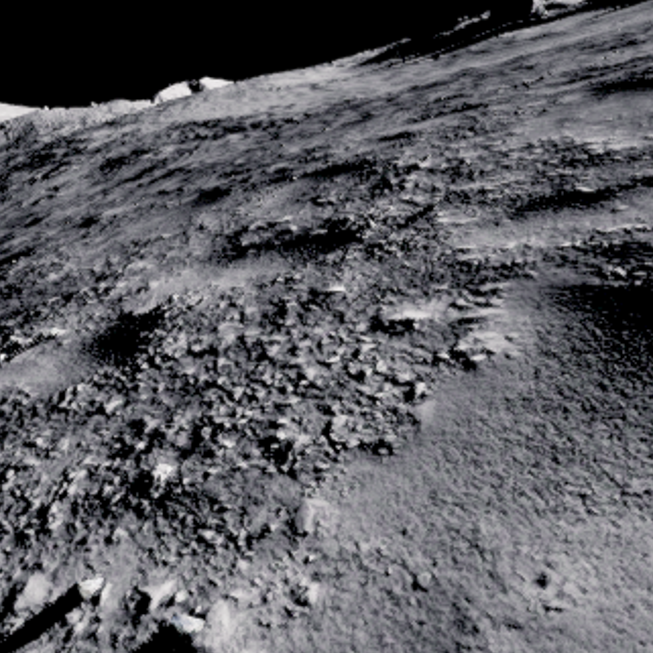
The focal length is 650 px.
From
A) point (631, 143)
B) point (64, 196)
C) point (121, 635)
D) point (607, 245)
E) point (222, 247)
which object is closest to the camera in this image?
point (121, 635)

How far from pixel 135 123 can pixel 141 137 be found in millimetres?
8296

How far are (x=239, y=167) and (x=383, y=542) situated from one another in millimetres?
8086

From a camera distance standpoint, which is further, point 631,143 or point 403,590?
point 631,143

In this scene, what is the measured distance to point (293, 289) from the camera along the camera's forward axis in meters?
2.81

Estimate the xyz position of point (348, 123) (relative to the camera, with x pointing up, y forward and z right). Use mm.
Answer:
(3346, 10300, 380)

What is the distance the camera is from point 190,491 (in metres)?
1.63

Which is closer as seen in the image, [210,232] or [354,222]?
[354,222]

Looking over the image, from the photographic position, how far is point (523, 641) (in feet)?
3.08

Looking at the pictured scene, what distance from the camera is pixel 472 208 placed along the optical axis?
3.03m

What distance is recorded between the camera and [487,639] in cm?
97

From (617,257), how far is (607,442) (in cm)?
94

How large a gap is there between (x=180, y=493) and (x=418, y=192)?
256 cm

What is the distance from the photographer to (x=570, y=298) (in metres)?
1.82

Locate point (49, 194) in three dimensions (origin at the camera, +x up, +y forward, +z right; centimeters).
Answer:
(342, 1694, -677)

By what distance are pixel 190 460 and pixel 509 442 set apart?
32.8 inches

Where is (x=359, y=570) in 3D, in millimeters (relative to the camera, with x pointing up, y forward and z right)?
(-407, 1188, 65)

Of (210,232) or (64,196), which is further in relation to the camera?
(64,196)

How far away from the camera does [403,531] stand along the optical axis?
1.23 m

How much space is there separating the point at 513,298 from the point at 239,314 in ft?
4.01

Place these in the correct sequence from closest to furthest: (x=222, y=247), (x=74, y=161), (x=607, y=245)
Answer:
(x=607, y=245) < (x=222, y=247) < (x=74, y=161)

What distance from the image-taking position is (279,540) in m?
1.35

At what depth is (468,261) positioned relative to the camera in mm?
2395
